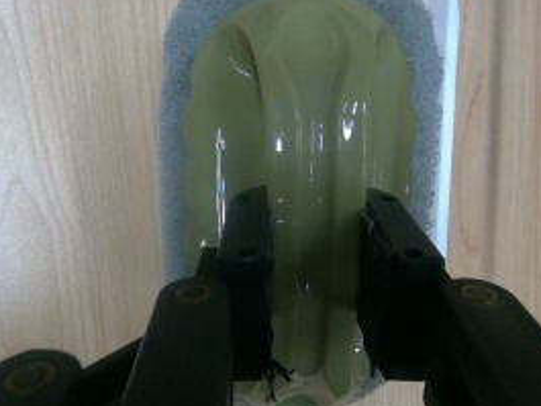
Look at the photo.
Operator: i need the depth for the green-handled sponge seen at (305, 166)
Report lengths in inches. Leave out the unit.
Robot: 3.6
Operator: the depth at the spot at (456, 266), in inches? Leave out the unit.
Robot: 9.7
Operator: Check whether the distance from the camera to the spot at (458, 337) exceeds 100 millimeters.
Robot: No.
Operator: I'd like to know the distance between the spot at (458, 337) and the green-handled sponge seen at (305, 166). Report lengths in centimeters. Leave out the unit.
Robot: 4.3
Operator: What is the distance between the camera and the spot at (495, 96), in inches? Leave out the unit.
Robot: 9.5
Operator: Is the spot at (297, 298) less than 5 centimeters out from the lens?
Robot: No.
